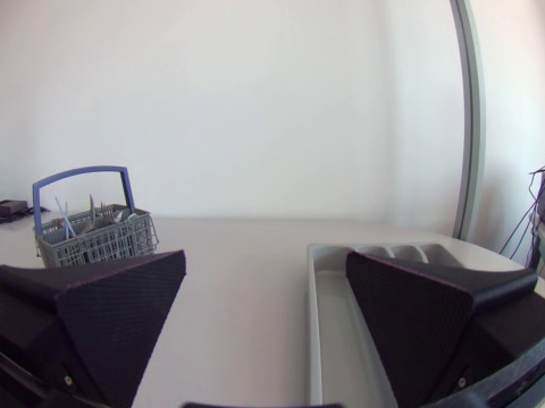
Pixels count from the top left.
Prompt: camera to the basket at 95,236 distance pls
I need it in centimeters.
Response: Roughly 34.7 centimeters.

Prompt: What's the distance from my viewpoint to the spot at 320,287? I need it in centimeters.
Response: Roughly 42.9 centimeters.

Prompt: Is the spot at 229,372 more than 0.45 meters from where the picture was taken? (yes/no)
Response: No.

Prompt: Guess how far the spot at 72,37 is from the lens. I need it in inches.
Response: Roughly 25.1 inches.

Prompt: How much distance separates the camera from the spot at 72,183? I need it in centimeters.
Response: Roughly 79.7 centimeters.

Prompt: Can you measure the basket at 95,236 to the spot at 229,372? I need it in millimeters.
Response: Roughly 292 millimeters.

